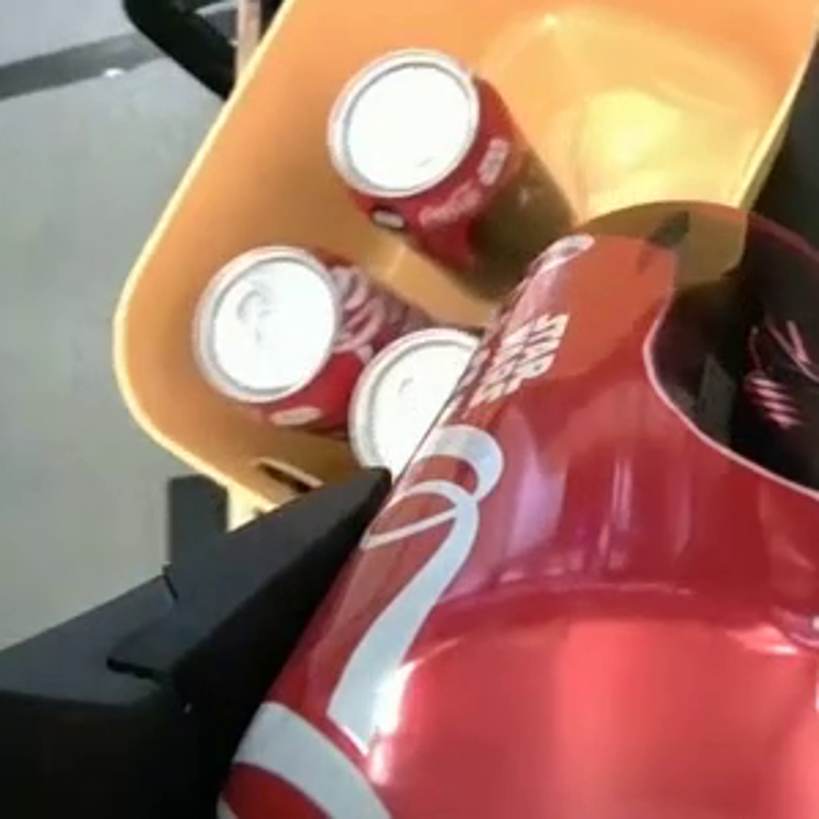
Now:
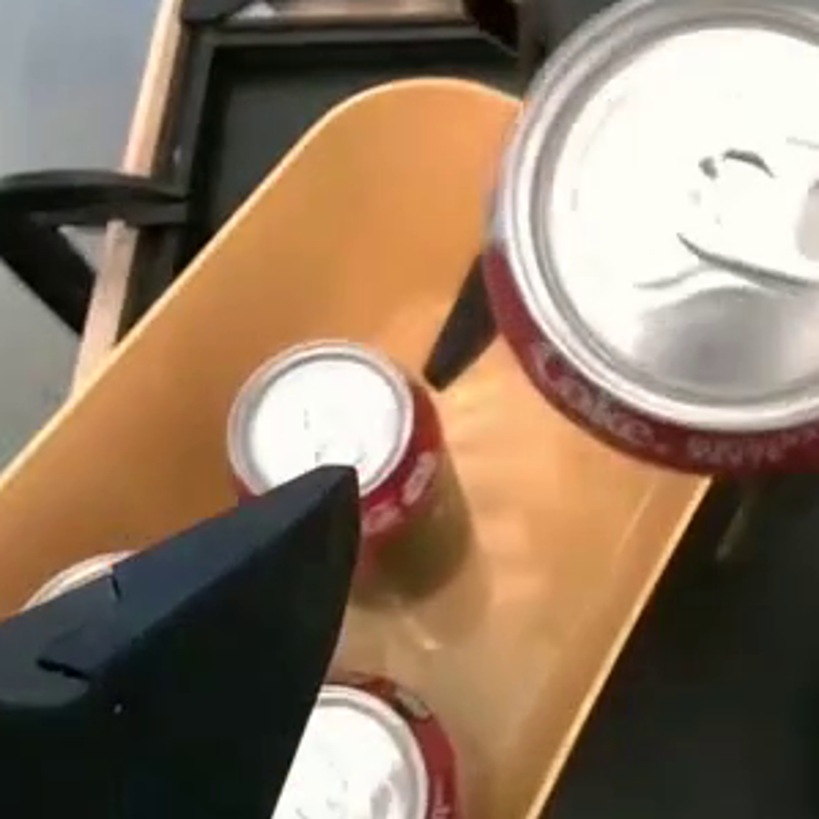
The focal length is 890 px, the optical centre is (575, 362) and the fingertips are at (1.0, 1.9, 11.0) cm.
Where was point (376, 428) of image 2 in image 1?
[450, 121]
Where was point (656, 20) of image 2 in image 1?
out of view
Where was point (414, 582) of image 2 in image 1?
[520, 269]
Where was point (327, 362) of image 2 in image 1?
[403, 71]
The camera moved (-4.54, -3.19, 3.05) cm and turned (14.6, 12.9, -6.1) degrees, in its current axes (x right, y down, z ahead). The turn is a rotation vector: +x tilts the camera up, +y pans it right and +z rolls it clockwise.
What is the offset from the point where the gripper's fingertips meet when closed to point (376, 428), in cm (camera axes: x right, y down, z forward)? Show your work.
In image 1: (450, 121)
Lens distortion: small
Without the rotation = (450, 121) rotated by (-14.6, -12.9, 6.1) degrees = (259, 324)
Parallax in x = 259 - 376 = -117 px
Pixels from centre = 259 - 575 = -316 px
Depth = (focal length · move right - pixels from centre · move ahead) / parallax = (890 · (-4.54) - (-316) · 3.05) / (-117) = (-4040.6 - (-963.8)) / (-117) = -3076.8 / (-117) = 26.3 cm
Right of the camera = (x - centre x) · depth / focal length = (376 - 575) · 26.3 / 890 = -5.9 cm
Down from the camera = (y - centre y) · depth / focal length = (428 - 362) · 26.3 / 890 = 2.0 cm
Offset = (right, down, depth) - fingertips = (-5.9, 2.0, 26.3) - (1.0, 1.9, 11.0) = (-6.9, 0.1, 15.3) cm
Between the fingers? no
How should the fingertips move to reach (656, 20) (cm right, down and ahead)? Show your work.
In image 1: out of view, so can't triangulate
Depth by eye ≈ 12.0 cm
Right of the camera = (x - centre x) · depth / focal length = (656 - 575) · 12.0 / 890 = 1.1 cm
Down from the camera = (y - centre y) · depth / focal length = (20 - 362) · 12.0 / 890 = -4.6 cm
Offset = (right, down, depth) - fingertips = (1.1, -4.6, 12.0) - (1.0, 1.9, 11.0) = (0.1, -6.5, 1.0) cm
Between the fingers? no
